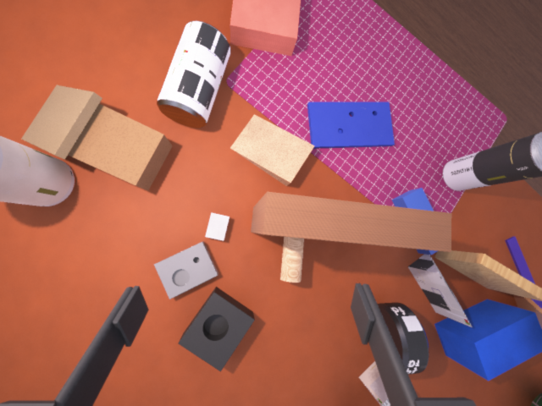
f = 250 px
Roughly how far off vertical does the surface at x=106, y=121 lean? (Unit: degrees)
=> 90
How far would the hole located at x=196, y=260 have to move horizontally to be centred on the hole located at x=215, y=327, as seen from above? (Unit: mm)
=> 87
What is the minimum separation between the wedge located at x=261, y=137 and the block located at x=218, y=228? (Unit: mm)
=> 87
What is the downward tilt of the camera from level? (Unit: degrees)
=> 80
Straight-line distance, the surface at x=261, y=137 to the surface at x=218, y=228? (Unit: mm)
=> 149
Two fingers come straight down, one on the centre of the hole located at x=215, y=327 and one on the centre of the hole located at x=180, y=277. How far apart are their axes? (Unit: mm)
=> 77
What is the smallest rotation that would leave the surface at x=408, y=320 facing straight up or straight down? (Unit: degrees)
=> 46
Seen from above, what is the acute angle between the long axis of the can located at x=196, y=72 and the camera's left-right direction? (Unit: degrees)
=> 74
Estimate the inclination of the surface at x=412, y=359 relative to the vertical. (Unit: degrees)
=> 79
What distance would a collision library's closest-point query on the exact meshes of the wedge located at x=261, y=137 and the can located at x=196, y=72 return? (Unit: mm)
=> 47
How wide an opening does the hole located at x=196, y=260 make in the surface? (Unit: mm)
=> 8
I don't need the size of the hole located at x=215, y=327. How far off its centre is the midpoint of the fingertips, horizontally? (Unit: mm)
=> 103
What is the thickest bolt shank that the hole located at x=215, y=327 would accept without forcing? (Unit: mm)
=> 32
